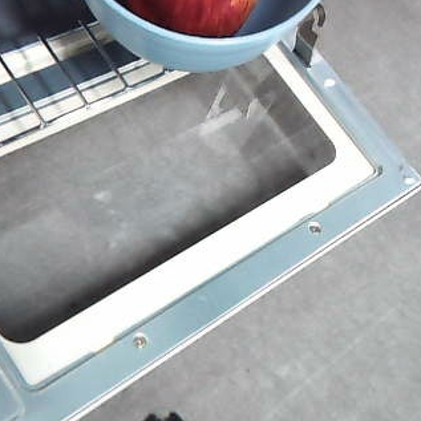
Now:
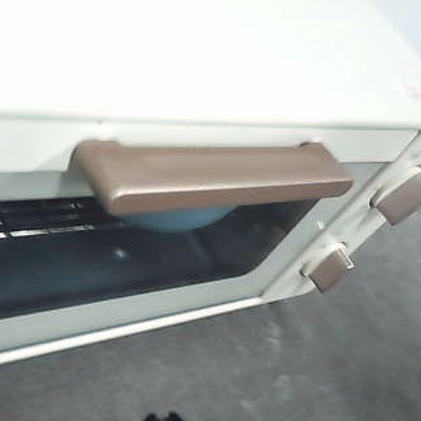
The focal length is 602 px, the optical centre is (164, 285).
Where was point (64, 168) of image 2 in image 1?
out of view
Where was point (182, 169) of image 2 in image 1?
out of view
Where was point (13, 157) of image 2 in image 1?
out of view
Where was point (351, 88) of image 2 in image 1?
out of view
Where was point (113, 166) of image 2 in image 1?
out of view
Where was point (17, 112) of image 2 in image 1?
out of view
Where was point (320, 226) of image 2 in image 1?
out of view
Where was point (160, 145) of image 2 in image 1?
out of view
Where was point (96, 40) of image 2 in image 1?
out of view
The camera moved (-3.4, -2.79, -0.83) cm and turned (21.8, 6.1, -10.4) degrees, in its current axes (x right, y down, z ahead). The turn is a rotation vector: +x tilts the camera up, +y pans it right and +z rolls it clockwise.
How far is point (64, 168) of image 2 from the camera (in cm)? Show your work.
Match in image 1: out of view, so can't triangulate
Depth ≈ 21.5 cm
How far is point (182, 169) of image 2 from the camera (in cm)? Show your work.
Match in image 1: out of view, so can't triangulate
Depth ≈ 22.3 cm
